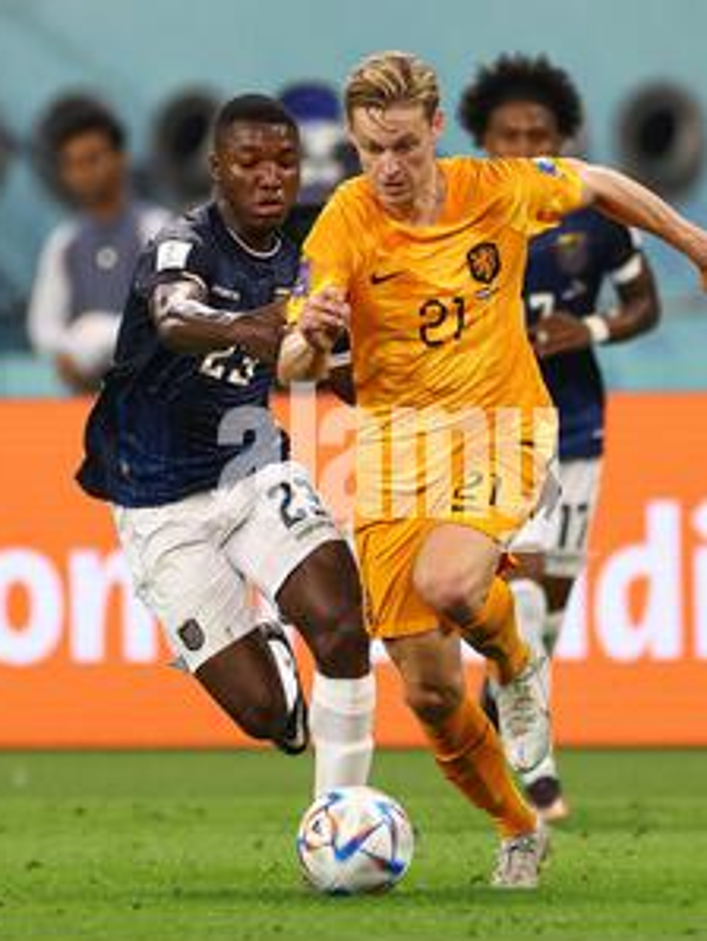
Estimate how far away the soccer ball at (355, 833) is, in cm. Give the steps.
Endpoints: (295, 840), (414, 840)
Physical span ≈ 31.3 cm
Span in pixels = 414 - 295 = 119 px
Focal length ≈ 4130 px
Distance from the camera = focal length × physical span / span in pixels = 4130 × 31.3 / 119 = 1086.3 cm
